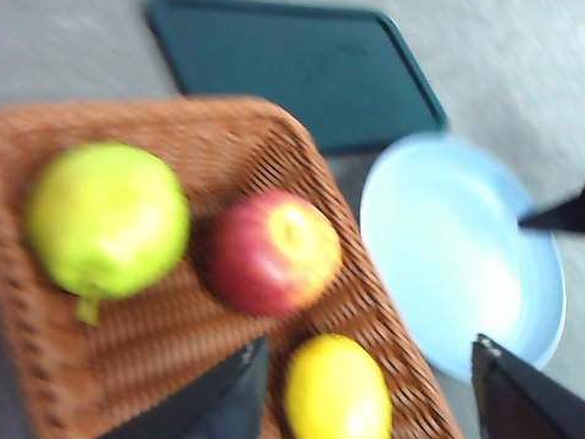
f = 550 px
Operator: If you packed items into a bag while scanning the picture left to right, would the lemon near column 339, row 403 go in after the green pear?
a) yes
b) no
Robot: a)
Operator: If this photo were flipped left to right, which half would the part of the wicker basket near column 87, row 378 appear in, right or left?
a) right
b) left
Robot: a)
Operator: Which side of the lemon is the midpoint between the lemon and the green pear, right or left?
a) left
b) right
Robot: a)
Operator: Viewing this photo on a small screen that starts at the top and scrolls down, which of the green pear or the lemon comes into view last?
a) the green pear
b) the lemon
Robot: b)
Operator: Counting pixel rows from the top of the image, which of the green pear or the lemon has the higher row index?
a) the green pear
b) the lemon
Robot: b)
